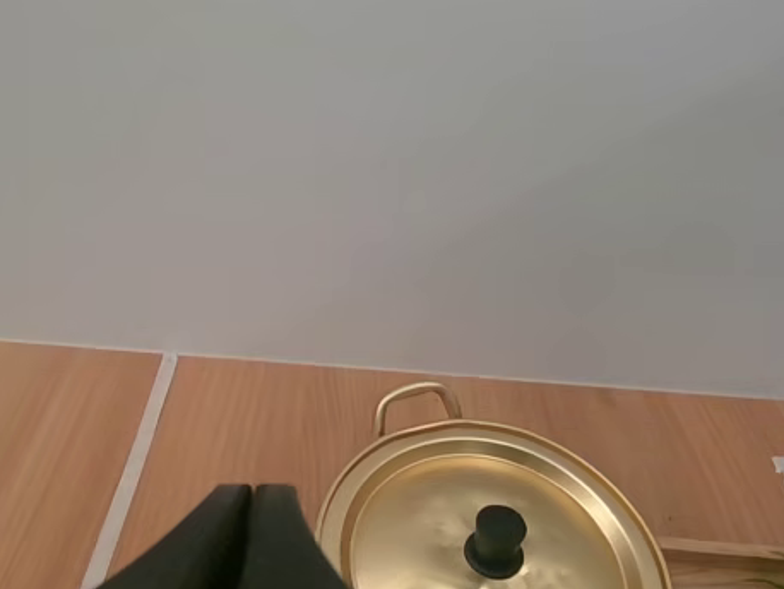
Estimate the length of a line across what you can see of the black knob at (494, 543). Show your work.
True span ~ 3.4 cm
Endpoints: (491, 579), (499, 506)
Span in pixels = sqrt((499 - 491)**2 + (579 - 506)**2) = 73 px
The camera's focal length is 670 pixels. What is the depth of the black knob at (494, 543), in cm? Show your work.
Distance = focal length * true span / span in pixels = 670 * 3.4 / 73 = 31.2 cm
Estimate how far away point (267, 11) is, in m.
0.341
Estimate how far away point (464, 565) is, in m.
0.312
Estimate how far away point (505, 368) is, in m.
0.508
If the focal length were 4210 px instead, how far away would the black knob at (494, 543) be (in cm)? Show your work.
Distance = focal length * true span / span in pixels = 4210 * 3.4 / 73 = 196.1 cm
